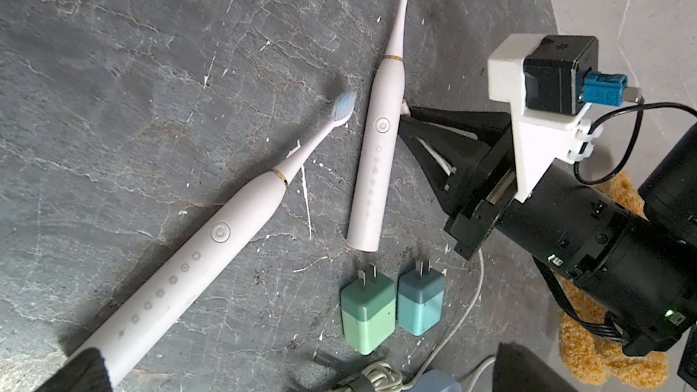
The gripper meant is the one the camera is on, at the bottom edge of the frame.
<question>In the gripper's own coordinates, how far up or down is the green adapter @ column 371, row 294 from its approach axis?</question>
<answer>down: 143 mm</answer>
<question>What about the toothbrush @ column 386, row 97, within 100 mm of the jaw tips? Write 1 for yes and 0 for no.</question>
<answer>0</answer>
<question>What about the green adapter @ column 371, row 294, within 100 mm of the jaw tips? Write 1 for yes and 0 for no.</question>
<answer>0</answer>
